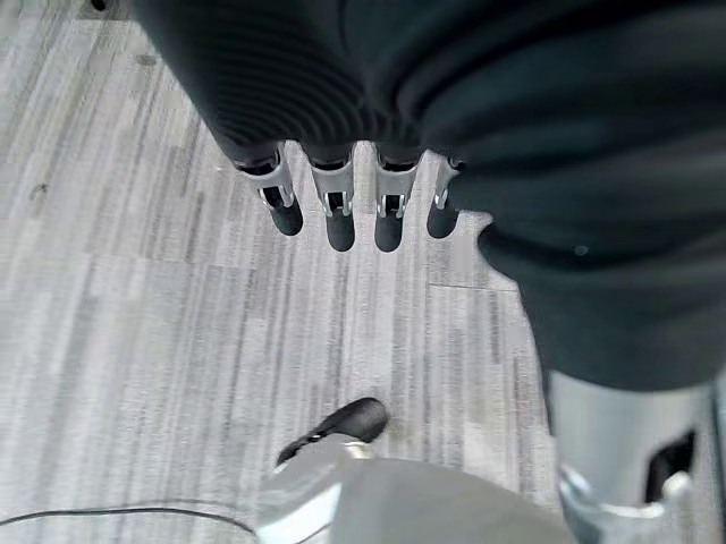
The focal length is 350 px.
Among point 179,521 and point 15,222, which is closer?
point 179,521

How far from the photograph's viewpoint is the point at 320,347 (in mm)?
561

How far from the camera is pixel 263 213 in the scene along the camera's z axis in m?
0.614

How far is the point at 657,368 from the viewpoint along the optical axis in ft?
0.236

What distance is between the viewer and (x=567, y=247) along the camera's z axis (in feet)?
0.218

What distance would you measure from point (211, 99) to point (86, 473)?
0.640 m

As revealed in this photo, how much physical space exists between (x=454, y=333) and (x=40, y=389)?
635 millimetres

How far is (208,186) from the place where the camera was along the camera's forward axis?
2.038 ft

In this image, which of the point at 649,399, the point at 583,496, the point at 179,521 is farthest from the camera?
the point at 179,521

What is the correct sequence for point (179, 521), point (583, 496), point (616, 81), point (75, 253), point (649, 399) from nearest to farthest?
point (616, 81), point (649, 399), point (583, 496), point (179, 521), point (75, 253)

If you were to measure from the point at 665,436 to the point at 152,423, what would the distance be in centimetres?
61.0

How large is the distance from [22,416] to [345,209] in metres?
0.648

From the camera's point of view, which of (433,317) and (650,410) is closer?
(650,410)

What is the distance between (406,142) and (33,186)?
2.631 feet

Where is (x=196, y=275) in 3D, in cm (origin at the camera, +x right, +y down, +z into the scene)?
(-28.6, -2.7, 58.1)

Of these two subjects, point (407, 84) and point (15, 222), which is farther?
point (15, 222)

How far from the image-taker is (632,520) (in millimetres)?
101

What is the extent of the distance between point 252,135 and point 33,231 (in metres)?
0.733

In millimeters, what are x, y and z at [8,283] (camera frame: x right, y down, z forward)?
(-581, -13, 562)

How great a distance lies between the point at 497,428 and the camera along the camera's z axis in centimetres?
53.9

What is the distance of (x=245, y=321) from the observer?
0.567 m

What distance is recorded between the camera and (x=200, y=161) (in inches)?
24.92

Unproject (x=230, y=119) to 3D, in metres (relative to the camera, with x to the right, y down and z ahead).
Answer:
(-0.032, -0.039, 0.080)
